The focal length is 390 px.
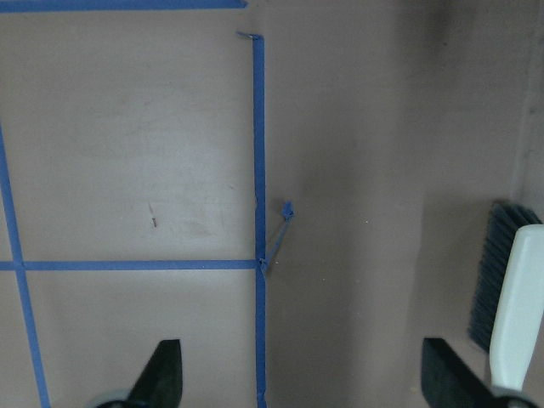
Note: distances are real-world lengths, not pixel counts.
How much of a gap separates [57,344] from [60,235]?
0.406ft

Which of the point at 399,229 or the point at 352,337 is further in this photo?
the point at 352,337

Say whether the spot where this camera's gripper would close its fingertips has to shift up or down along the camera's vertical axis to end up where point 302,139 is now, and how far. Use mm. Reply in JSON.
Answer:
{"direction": "up", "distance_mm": 118}

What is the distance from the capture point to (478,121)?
1.167 ft

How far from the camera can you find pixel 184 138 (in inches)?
14.20

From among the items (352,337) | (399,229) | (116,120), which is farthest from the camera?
(352,337)

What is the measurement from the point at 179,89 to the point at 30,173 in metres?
0.164

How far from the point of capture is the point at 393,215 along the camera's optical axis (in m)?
0.378

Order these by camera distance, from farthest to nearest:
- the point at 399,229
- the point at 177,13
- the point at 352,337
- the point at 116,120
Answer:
the point at 352,337, the point at 399,229, the point at 116,120, the point at 177,13

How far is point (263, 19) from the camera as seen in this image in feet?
1.102

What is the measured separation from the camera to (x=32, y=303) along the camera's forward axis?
15.84 inches

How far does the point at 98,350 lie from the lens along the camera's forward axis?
1.365ft

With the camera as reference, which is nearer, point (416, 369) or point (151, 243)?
point (151, 243)

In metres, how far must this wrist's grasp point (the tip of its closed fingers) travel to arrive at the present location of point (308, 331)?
0.261

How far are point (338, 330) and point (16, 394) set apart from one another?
360 millimetres

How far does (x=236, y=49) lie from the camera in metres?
0.342

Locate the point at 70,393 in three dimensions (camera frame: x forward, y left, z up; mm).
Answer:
(430, 223, -206)

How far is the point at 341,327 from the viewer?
0.408m

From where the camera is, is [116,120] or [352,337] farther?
[352,337]

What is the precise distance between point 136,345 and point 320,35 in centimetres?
35.5

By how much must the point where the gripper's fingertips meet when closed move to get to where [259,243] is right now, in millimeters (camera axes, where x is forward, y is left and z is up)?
(225, 27, 20)

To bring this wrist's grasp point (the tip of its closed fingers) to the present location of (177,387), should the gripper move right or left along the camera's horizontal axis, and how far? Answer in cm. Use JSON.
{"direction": "left", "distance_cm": 4.6}

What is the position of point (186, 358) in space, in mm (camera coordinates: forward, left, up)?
(418, 93, -162)

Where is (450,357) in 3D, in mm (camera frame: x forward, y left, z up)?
(129, -58, -50)

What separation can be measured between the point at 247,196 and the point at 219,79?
10.9 cm

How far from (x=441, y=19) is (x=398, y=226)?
0.611ft

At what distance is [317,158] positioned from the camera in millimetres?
365
